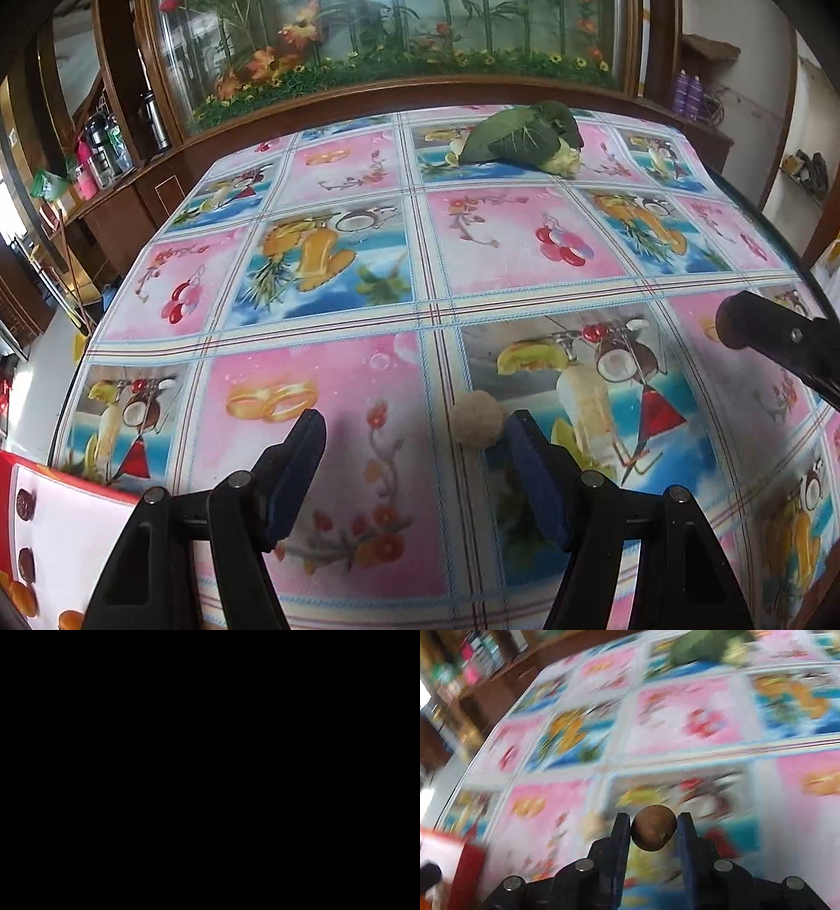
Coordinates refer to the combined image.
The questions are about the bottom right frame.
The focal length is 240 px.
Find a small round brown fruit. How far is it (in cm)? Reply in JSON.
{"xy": [653, 828], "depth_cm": 12.0}
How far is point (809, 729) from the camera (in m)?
0.187
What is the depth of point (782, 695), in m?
0.230
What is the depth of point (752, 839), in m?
0.144
